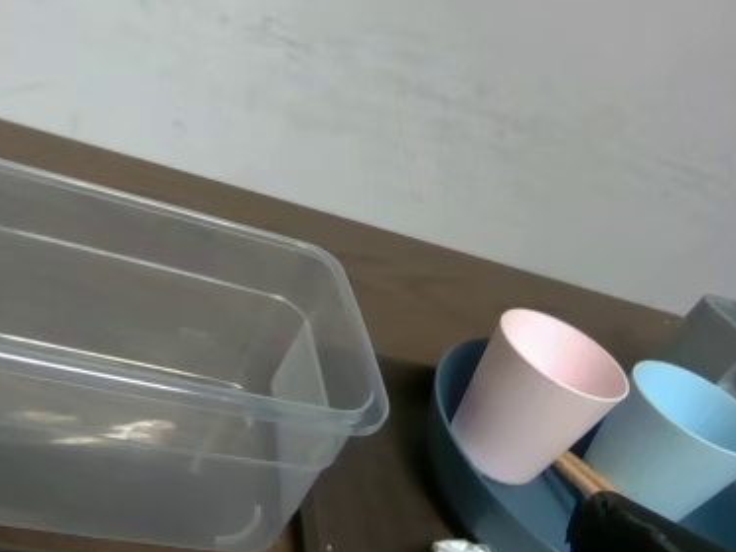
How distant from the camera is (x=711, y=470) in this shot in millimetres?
359

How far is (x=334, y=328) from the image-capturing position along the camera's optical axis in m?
0.299

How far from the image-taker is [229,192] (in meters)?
0.590

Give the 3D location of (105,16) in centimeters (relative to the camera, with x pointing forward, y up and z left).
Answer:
(50.2, 21.1, 21.3)

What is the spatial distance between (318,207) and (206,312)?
12.33 inches

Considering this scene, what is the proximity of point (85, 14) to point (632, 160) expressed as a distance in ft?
1.731

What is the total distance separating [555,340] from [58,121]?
44.0 cm

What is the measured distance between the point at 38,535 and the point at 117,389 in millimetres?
91

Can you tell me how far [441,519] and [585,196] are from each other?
1.455ft

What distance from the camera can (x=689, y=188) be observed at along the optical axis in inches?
28.11

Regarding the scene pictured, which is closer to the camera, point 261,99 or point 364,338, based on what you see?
point 364,338

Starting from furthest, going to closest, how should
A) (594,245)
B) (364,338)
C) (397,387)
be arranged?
(594,245), (397,387), (364,338)

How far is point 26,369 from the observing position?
18.8 centimetres

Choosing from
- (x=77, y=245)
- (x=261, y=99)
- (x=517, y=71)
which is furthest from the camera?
(x=517, y=71)

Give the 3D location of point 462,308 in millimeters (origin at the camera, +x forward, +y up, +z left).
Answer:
(584, -29, -81)

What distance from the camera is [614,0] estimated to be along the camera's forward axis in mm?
594

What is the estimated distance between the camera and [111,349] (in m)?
0.335

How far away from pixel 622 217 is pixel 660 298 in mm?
133

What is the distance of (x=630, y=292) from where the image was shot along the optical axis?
77.4cm

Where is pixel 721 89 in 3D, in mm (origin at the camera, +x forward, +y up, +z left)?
(661, 173, -326)

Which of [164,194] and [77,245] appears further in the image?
[164,194]

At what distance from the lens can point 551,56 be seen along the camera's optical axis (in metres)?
0.607
